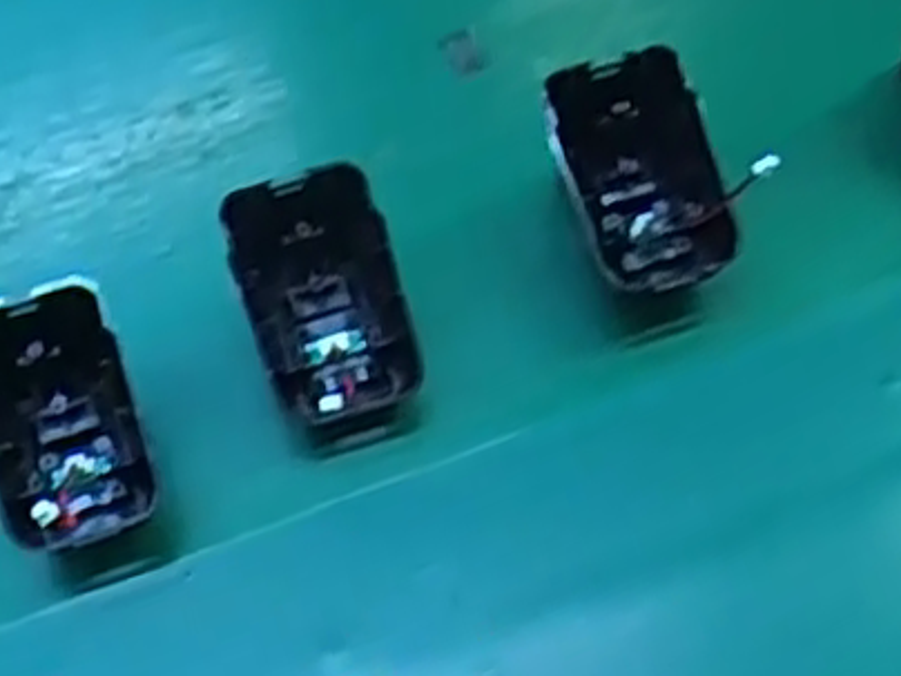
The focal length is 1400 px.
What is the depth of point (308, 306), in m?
0.390
